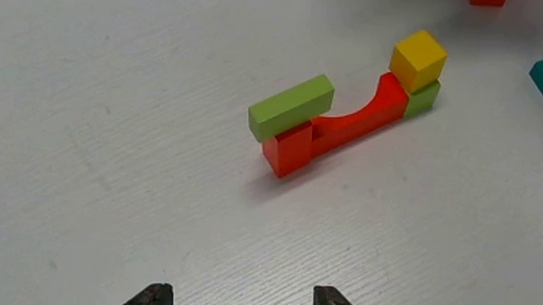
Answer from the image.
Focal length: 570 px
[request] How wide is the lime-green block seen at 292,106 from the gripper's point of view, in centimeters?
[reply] 2.2 centimeters
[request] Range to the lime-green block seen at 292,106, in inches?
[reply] 12.8 inches
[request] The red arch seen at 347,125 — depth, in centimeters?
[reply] 37.5 centimeters
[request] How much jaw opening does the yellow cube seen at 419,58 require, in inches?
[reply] 1.3 inches
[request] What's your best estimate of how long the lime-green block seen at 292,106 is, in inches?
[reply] 2.1 inches
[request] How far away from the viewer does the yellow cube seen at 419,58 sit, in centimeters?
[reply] 35.9 centimeters
